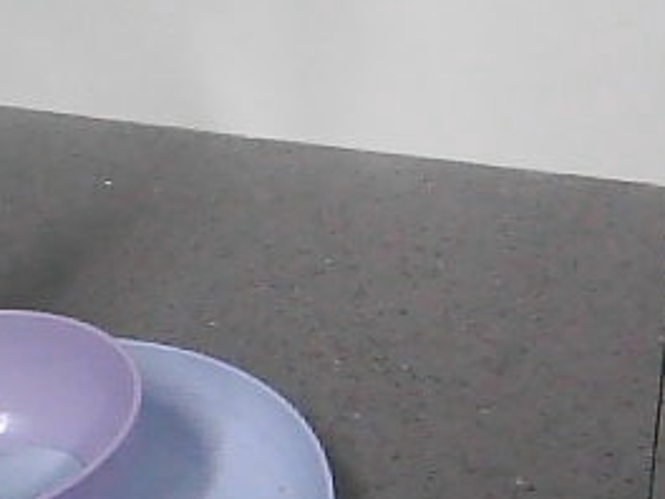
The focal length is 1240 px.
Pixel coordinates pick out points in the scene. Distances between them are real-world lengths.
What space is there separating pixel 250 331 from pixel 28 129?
11.28 inches

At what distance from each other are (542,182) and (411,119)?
0.091 m

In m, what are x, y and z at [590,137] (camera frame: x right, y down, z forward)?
(0.154, -0.067, 0.742)

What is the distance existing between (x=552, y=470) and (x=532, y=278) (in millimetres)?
157

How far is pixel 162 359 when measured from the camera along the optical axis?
0.541 meters

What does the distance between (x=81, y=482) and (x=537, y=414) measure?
0.216m

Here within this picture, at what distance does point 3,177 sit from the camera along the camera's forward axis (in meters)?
0.760

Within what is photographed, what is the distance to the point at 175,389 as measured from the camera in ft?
1.749

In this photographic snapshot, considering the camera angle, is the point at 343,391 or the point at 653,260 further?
the point at 653,260

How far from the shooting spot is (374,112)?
777mm

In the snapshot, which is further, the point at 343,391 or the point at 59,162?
the point at 59,162

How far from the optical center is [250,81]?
79.2 cm

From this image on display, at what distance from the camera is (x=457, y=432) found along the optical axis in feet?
1.763

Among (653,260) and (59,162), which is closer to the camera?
(653,260)

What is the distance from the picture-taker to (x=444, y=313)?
62.0cm

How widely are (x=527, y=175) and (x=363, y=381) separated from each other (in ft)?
0.785

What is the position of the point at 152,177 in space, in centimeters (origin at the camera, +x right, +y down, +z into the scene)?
(-10.7, -4.2, 75.9)

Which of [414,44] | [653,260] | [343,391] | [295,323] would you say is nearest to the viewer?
[343,391]

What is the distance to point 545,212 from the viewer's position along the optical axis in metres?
0.715

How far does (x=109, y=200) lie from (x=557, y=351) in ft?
0.939

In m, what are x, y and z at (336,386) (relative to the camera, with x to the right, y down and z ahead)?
(0.001, 0.063, 0.568)

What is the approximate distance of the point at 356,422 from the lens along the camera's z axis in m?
0.544

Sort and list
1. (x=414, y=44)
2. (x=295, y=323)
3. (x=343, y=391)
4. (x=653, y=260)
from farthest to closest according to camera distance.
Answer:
(x=414, y=44) > (x=653, y=260) > (x=295, y=323) > (x=343, y=391)
